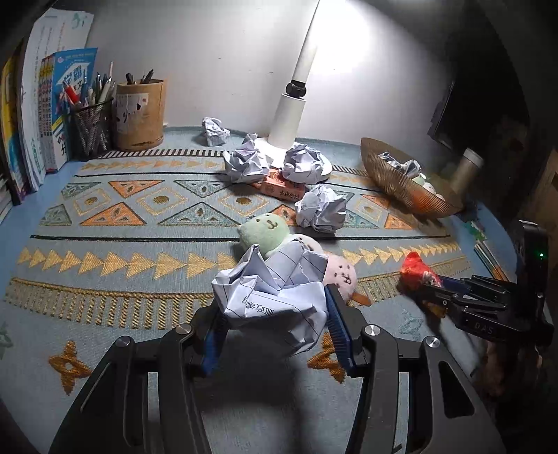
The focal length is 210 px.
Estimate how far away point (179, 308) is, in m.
0.140
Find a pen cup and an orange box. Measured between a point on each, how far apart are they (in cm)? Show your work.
Pen cup: at (140, 104), depth ≈ 24.3 cm
Orange box: at (276, 186), depth ≈ 26.8 cm
Difference across the image ≈ 25.8 cm
Depth difference = 26.8 - 24.3 = 2.5 cm
Straight-line distance = √(difference across the image² + depth difference²) = √(25.8² + 2.5²) = 25.9 cm
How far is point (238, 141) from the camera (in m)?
0.398
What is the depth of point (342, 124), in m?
0.450
